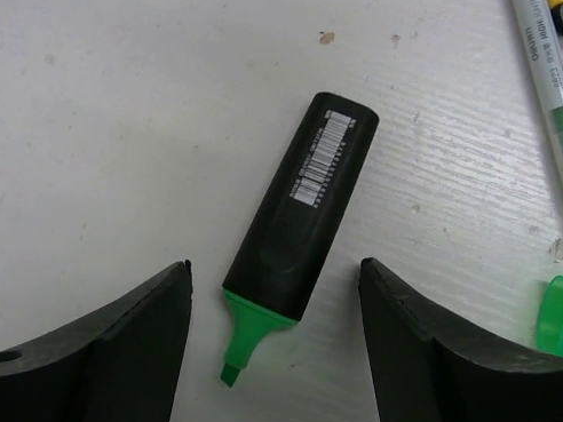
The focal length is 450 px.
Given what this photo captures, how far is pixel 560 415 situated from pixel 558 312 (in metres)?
0.108

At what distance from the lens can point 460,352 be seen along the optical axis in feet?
0.239

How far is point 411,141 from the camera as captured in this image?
155 mm

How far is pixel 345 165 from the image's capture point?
0.144m

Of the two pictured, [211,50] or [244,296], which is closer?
[244,296]

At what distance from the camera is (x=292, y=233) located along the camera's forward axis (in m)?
0.143

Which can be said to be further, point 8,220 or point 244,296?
point 8,220

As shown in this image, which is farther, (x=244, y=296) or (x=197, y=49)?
(x=197, y=49)

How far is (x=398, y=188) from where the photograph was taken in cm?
15.4

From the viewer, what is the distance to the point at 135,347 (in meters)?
0.097

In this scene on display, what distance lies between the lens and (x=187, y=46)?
170 mm

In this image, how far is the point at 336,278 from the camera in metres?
0.152

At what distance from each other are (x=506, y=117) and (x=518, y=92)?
0.033 feet

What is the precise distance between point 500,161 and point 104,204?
140mm

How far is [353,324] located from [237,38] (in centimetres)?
11.1

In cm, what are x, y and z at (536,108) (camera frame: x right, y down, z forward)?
(8.7, -3.5, 15.2)

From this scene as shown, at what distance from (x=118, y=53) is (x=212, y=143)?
52mm

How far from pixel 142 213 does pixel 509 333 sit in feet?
0.429

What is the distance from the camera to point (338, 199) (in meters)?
0.142

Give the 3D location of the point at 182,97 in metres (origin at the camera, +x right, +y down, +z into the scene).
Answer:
(-0.036, -0.042, 0.167)

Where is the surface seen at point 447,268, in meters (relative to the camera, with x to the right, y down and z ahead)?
(0.055, 0.019, 0.148)
